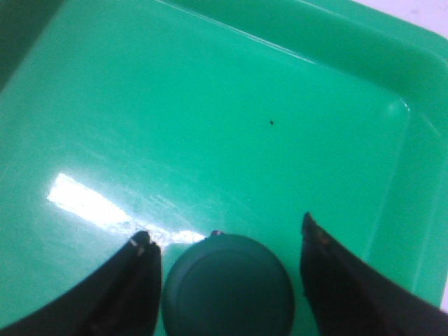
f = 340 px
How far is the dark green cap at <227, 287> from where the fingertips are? 1.6 centimeters away.
